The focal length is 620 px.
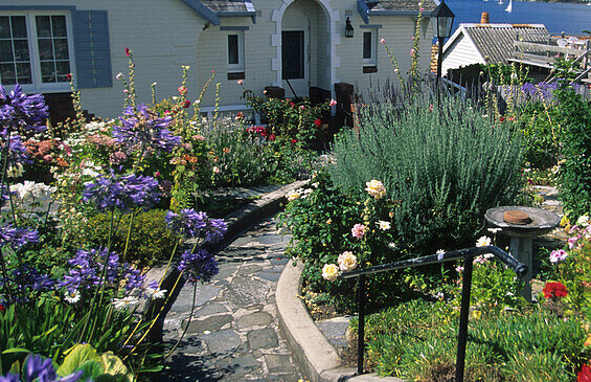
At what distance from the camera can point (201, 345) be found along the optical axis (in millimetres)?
5151

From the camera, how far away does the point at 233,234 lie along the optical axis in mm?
7894

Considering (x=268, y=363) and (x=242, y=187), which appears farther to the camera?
(x=242, y=187)

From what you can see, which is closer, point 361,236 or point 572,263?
point 572,263

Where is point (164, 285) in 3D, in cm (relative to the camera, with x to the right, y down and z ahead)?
(-107, 79, 557)

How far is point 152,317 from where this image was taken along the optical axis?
4611mm

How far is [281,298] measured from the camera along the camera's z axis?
18.4ft

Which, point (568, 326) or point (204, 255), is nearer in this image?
point (568, 326)

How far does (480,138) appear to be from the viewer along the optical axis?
5998 millimetres

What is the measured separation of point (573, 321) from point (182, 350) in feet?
9.89

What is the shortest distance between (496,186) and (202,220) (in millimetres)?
3282

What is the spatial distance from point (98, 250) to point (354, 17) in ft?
37.5

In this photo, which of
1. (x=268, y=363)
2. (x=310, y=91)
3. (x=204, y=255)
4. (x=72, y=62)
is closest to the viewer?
(x=204, y=255)

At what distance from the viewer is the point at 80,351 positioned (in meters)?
2.98

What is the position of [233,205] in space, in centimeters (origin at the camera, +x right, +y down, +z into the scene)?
(-77, 18, 848)

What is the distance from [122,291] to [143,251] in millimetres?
2226

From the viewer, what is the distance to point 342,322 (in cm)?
515

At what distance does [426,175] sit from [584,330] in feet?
8.96

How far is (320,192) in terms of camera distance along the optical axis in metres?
5.69

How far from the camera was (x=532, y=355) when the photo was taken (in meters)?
3.08

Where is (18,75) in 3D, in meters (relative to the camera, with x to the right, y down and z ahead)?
(-4.79, -2.05, 11.86)

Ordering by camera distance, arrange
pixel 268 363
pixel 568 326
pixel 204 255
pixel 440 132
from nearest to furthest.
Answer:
pixel 568 326 < pixel 204 255 < pixel 268 363 < pixel 440 132

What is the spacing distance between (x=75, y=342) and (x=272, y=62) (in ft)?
39.1
